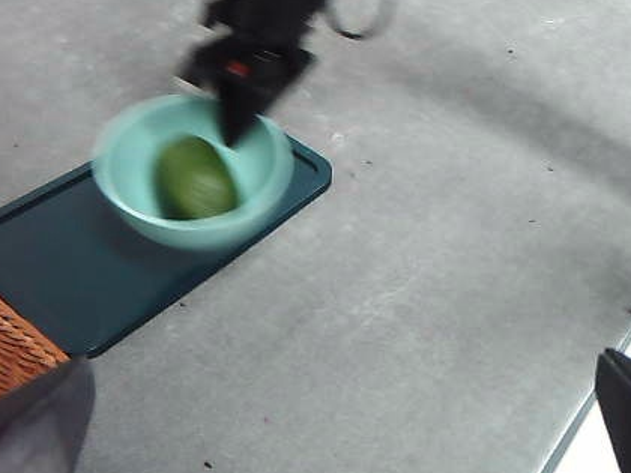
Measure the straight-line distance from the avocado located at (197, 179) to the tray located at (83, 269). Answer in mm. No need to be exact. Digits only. 107
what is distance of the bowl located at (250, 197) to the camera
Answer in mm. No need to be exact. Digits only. 536
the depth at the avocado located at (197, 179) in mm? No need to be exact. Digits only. 523
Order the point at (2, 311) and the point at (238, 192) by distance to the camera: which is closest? point at (2, 311)
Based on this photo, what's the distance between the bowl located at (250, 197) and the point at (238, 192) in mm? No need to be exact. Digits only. 10
